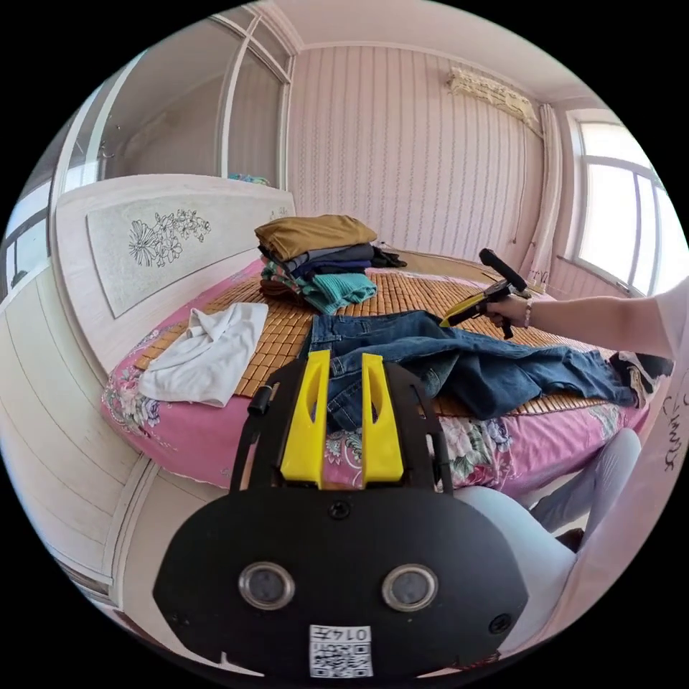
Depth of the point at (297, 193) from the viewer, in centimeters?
Maybe 154.7 cm.
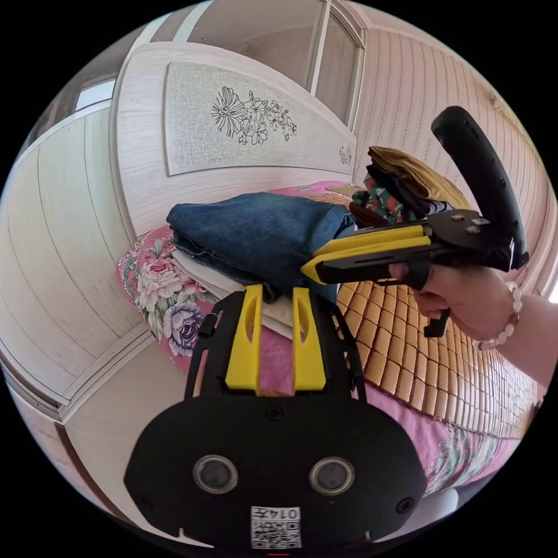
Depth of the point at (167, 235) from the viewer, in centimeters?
Maybe 27.4 cm.
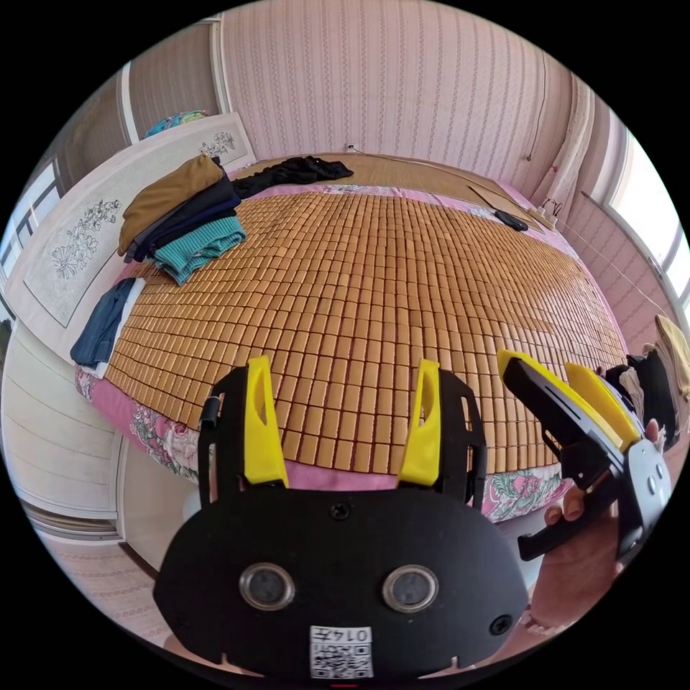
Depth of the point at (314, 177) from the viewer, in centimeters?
Maybe 68.3 cm.
